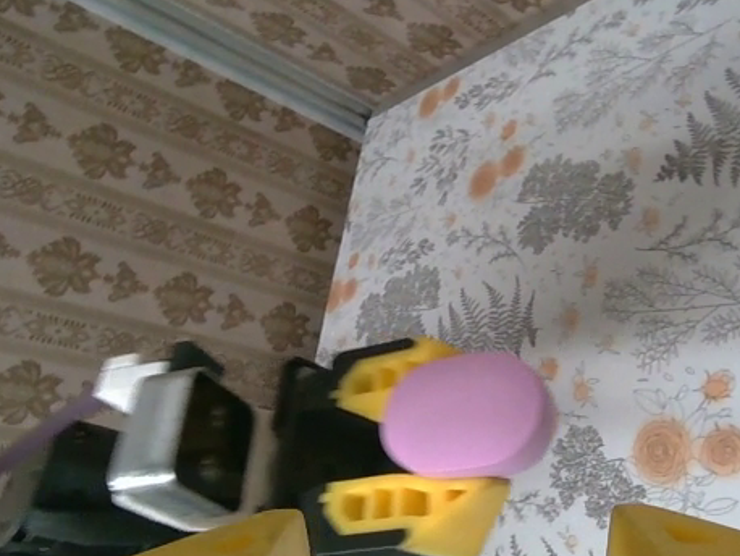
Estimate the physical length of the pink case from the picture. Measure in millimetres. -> About 60 millimeters
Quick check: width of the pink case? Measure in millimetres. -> About 41 millimeters
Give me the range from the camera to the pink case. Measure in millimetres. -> About 208 millimeters
